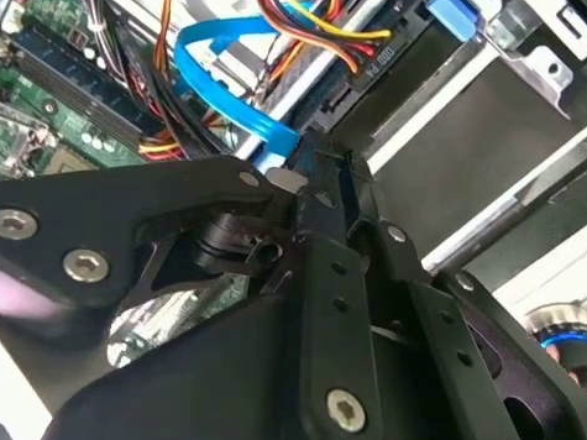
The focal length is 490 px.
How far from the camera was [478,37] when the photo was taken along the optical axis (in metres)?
0.16

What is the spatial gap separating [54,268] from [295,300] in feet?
0.12

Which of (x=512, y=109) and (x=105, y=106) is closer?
(x=512, y=109)

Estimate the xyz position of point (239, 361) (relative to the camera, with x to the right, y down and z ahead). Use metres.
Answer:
(-0.008, 0.020, 0.072)

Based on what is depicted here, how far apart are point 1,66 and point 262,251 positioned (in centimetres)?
29.0

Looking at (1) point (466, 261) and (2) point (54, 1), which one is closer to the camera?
(1) point (466, 261)

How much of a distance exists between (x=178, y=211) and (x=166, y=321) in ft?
1.15

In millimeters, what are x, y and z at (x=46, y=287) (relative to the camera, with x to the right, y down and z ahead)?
(-32, 9, 64)

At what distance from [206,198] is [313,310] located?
34 mm

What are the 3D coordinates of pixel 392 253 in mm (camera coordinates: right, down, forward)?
(24, 8, 118)

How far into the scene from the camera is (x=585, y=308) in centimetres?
41.1

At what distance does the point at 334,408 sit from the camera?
6.3 centimetres

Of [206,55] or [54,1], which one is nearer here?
[206,55]

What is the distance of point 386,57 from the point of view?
153 millimetres

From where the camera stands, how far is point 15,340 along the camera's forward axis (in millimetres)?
66

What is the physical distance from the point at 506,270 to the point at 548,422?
9.3 cm

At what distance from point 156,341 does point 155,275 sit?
0.36m

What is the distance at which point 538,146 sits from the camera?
0.18 meters

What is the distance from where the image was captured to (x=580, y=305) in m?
0.41

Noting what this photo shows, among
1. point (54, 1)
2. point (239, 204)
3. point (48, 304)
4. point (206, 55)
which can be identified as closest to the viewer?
point (48, 304)

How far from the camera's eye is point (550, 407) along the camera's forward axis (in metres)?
0.09

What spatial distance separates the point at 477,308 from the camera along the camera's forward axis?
4.29 inches

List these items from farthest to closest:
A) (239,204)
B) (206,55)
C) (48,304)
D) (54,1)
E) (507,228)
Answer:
(54,1) → (206,55) → (507,228) → (239,204) → (48,304)
